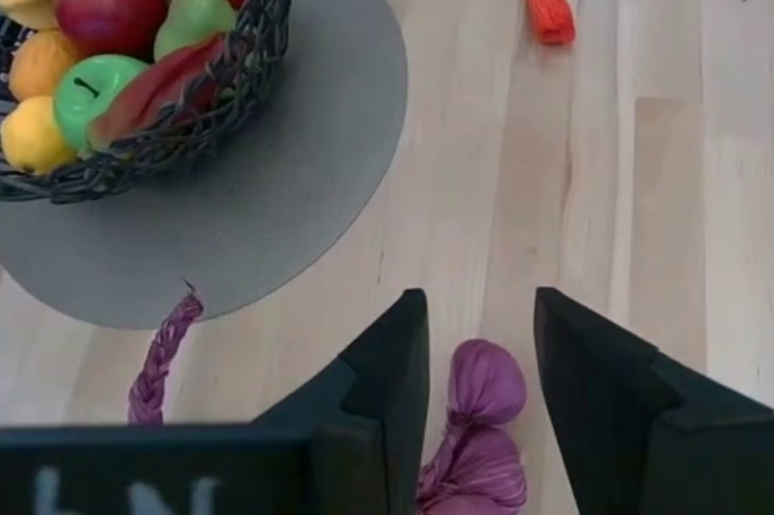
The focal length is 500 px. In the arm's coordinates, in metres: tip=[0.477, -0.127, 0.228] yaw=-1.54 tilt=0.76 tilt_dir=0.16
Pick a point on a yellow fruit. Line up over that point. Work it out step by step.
Yellow fruit: pixel (38, 152)
Where the gripper would land: (498, 392)
Offset right in the picture ≈ -0.318 m
Offset up in the picture ≈ 0.161 m
Picture right, in the arm's axes = (cos(yaw), sin(yaw)) = (cos(-1.54), sin(-1.54)) = (0.031, -1.000)
Picture up, in the arm's axes = (-sin(yaw), cos(yaw)) = (1.000, 0.031)
Move = offset right × picture right + offset up × picture up = -0.318 × (0.031, -1.000) + 0.161 × (1.000, 0.031) = (0.151, 0.323) m
New position = tip + move = (0.477, -0.127) + (0.151, 0.323) = (0.628, 0.196) m
Distance to move = √(0.151² + 0.323²) = 0.357 m
Already lined up (within 0.02 m)? 0.357 ≥ 0.02, so no
